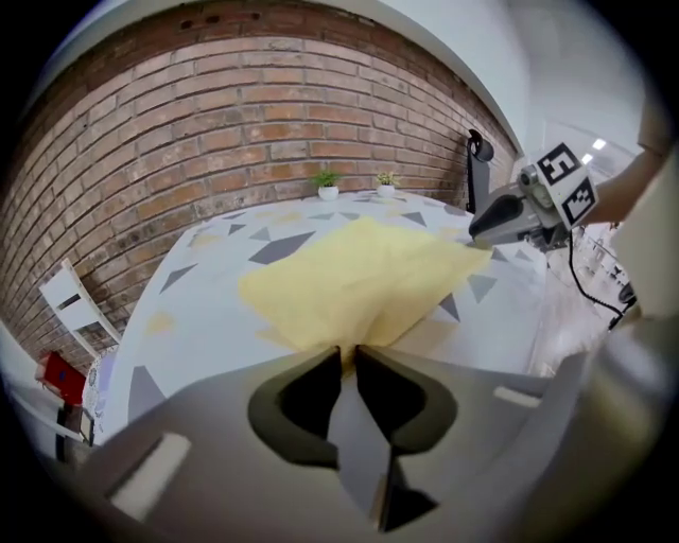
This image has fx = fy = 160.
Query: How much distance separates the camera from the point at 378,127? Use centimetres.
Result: Around 46.3 centimetres.
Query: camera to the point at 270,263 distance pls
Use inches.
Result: Roughly 8.2 inches.
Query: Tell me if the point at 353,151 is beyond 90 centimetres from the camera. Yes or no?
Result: No
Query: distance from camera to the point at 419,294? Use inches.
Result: 6.2 inches or so.
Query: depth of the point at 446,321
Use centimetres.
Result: Estimated at 13.1 centimetres.
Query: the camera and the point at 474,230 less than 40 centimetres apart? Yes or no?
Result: Yes
